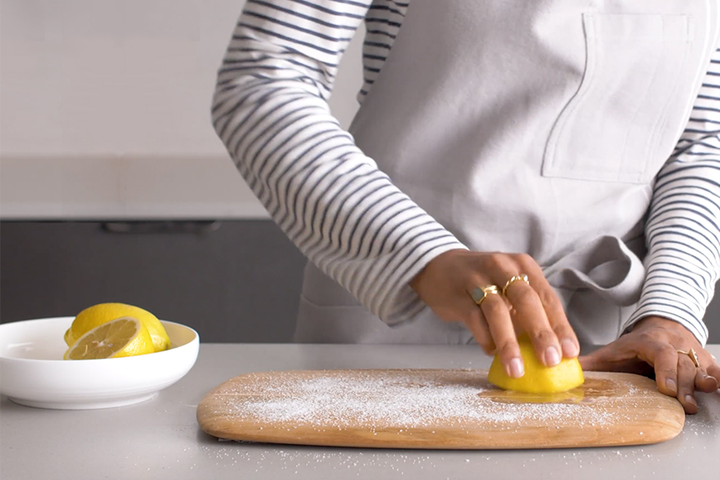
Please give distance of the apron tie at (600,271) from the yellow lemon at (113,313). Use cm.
40.6

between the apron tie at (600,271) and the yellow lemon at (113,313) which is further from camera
apron tie

